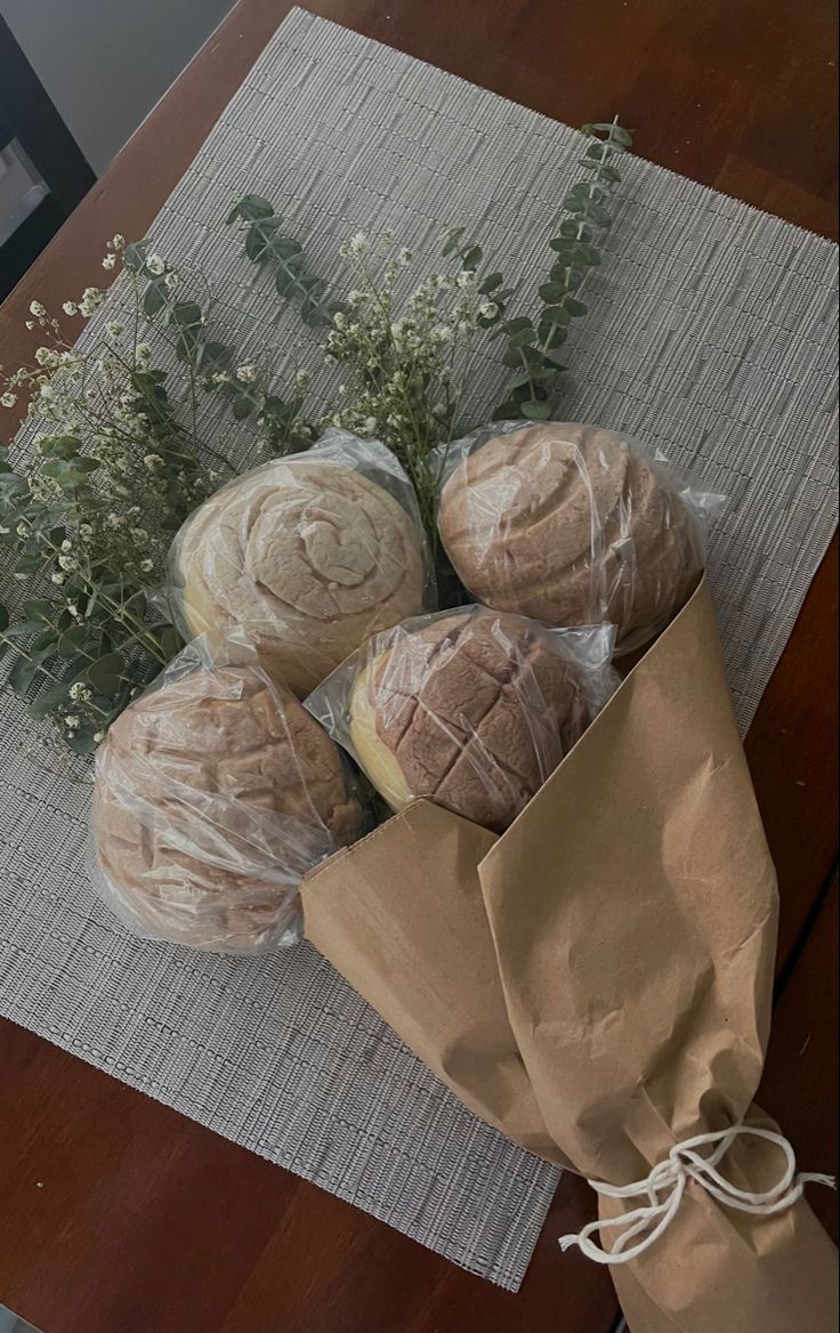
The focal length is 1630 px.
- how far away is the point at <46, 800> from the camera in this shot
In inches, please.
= 27.6
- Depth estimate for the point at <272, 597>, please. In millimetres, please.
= 626
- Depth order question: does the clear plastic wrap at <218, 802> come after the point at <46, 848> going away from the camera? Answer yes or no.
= No
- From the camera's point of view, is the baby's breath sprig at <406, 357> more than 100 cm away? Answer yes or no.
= No
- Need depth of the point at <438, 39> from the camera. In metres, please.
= 0.777
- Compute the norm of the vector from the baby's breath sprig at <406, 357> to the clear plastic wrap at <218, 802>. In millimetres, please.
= 214
